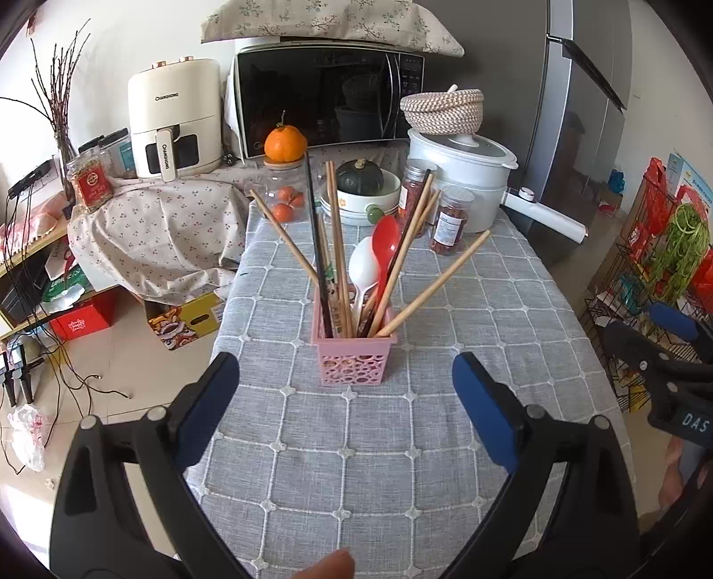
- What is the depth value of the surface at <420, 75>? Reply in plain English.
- It's about 52.2 centimeters away.
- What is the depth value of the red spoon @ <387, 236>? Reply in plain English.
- The camera is 25.7 centimeters from the red spoon @ <387, 236>.
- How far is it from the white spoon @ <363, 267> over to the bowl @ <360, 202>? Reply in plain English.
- Around 25.4 centimeters.
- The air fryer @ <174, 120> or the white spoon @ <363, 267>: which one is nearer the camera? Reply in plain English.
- Should be the white spoon.
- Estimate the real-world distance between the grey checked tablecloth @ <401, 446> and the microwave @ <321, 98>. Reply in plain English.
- Close to 63.1 centimeters.
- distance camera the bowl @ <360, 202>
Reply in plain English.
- I'd estimate 48.4 centimeters.
